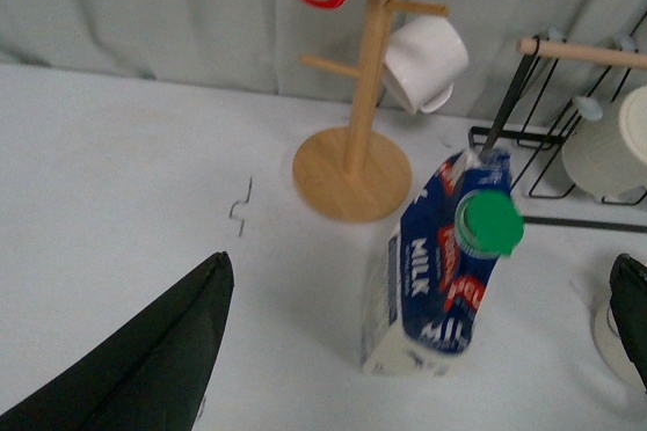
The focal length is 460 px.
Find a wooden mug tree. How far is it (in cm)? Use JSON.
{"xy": [351, 173], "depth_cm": 47.8}
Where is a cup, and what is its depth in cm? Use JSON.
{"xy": [426, 51], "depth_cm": 39.1}
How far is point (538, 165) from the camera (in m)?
0.54
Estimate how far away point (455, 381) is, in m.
0.37
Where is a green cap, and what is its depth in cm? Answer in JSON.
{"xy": [493, 221], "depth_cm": 21.8}
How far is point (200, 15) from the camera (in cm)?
45.9
